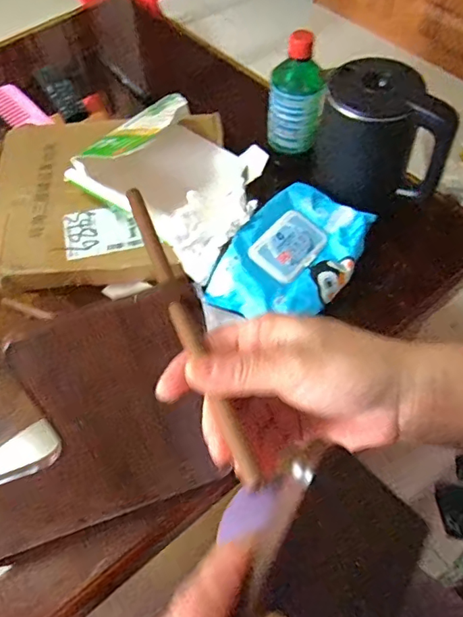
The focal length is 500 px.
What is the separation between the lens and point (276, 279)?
566 millimetres

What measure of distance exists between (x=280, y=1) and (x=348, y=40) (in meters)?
0.33

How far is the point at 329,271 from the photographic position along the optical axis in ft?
1.88

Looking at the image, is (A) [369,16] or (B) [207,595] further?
(A) [369,16]

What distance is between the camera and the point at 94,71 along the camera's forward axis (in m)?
1.03

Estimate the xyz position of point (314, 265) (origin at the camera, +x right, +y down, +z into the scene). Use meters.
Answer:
(0.096, -0.049, 0.586)

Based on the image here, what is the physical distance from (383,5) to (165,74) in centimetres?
107.1

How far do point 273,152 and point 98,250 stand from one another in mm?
295

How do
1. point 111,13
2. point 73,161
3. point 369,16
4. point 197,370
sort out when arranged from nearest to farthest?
point 197,370 < point 73,161 < point 111,13 < point 369,16

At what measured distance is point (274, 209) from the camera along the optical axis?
61.2 centimetres

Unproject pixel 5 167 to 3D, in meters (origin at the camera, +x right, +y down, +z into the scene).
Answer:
(-0.317, -0.196, 0.702)

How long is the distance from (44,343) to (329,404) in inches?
6.86

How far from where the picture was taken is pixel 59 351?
313mm

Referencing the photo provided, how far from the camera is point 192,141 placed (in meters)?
0.71

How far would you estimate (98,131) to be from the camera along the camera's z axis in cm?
73.8

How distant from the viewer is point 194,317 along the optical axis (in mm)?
308

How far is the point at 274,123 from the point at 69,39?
568 mm

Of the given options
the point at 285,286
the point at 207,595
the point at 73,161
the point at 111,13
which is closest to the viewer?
the point at 207,595

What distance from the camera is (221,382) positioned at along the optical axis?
25.5 cm

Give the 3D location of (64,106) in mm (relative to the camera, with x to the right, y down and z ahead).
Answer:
(-272, -328, 821)

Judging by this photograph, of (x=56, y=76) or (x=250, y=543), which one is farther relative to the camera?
(x=56, y=76)

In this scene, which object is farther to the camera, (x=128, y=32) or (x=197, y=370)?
(x=128, y=32)

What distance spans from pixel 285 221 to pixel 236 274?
104 millimetres
